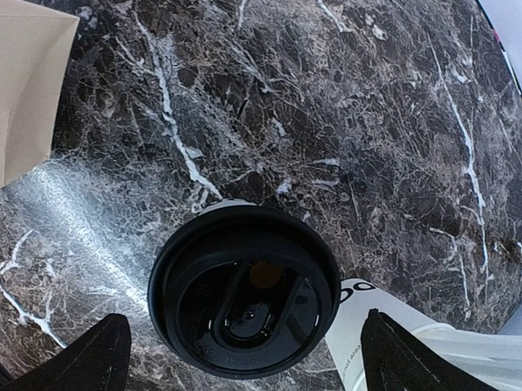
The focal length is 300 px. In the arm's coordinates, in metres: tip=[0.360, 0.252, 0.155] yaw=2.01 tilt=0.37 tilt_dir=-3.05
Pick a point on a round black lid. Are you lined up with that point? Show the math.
Round black lid: pixel (244, 289)
Going straight down, the gripper lands at: (239, 305)
Offset right in the picture ≈ 0.002 m
Offset up in the picture ≈ 0.007 m
Picture right, in the arm's axes = (cos(yaw), sin(yaw)) = (cos(2.01), sin(2.01)) = (-0.425, 0.905)
Picture up, in the arm's axes = (-sin(yaw), cos(yaw)) = (-0.905, -0.425)
Move = offset right · picture right + offset up · picture up = 0.002 · (-0.425, 0.905) + 0.007 · (-0.905, -0.425) = (-0.007, -0.001) m
Goal = tip + move = (0.360, 0.252) + (-0.007, -0.001) = (0.353, 0.251) m
Length of the move = √((-0.007)² + (-0.001)²) = 0.007 m
Lined up (within 0.02 m)? 0.007 < 0.02, so yes
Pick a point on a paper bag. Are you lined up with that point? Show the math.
Paper bag: pixel (22, 38)
Going straight down, the gripper lands at: (239, 305)
Offset right in the picture ≈ -0.110 m
Offset up in the picture ≈ 0.123 m
Picture right, in the arm's axes = (cos(yaw), sin(yaw)) = (cos(2.01), sin(2.01)) = (-0.425, 0.905)
Picture up, in the arm's axes = (-sin(yaw), cos(yaw)) = (-0.905, -0.425)
Move = offset right · picture right + offset up · picture up = -0.110 · (-0.425, 0.905) + 0.123 · (-0.905, -0.425) = (-0.065, -0.152) m
Goal = tip + move = (0.360, 0.252) + (-0.065, -0.152) = (0.295, 0.100) m
Length of the move = √((-0.065)² + (-0.152)²) = 0.165 m
Lined up (within 0.02 m)? 0.165 ≥ 0.02, so no
